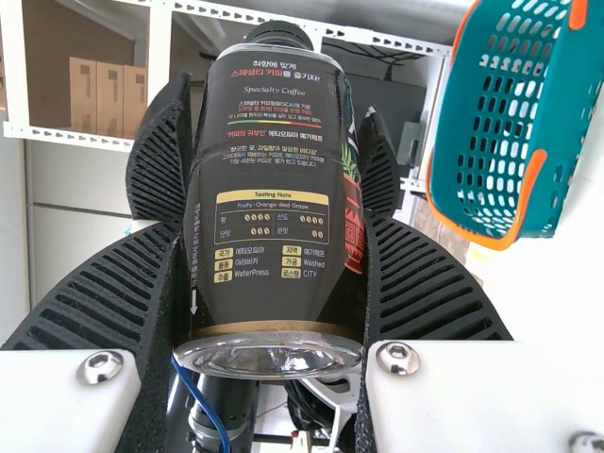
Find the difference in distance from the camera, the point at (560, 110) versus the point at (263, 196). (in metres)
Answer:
0.294
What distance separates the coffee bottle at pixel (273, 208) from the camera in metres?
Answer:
0.096
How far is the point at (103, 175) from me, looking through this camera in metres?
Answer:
2.516
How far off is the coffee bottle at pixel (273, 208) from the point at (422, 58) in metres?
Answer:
1.192
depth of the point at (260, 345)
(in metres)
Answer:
0.089
